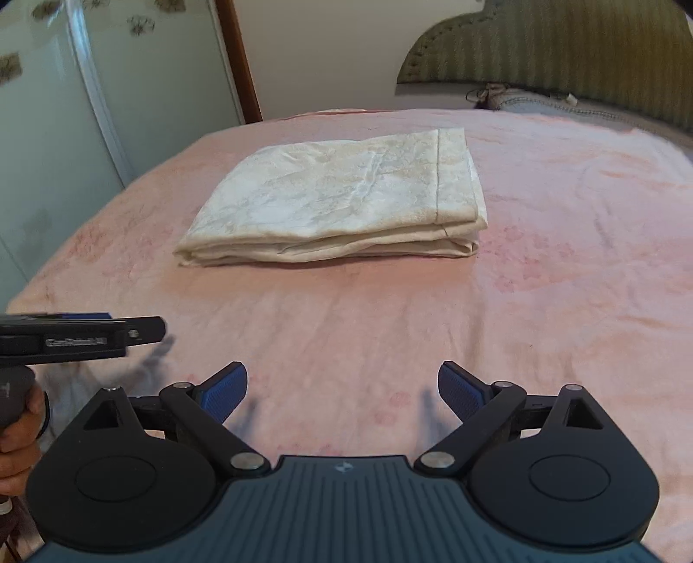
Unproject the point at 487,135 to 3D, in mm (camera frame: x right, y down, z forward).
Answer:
(247, -285, 496)

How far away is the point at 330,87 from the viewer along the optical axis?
1277 mm

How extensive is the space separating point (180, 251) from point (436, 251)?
0.246 meters

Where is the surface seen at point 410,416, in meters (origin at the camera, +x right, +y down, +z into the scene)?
(0.033, 0.067, 0.164)

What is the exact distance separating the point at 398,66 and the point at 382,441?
1.447 meters

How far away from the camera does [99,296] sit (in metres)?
0.312

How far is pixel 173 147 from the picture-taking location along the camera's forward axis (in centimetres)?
100.5

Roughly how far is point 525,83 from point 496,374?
4.529 feet

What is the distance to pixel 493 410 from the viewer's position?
7.6cm

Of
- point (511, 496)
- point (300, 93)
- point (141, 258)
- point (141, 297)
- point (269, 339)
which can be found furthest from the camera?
point (300, 93)

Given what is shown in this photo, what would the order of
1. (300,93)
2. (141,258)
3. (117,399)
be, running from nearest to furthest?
(117,399) → (141,258) → (300,93)

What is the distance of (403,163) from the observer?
0.317 meters

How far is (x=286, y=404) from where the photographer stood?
18.4cm

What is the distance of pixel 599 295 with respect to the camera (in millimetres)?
199

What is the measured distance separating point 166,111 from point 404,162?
3.698 ft

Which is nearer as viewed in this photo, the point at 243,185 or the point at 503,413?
the point at 503,413

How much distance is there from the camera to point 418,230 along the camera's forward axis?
0.244 m

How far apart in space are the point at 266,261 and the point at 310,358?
0.359 ft

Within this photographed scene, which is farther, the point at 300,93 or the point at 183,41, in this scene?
the point at 300,93

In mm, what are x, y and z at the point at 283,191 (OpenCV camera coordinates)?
(-70, -107, 322)

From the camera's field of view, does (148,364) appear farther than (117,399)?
Yes

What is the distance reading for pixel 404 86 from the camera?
3.894ft

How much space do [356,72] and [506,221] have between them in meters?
1.301
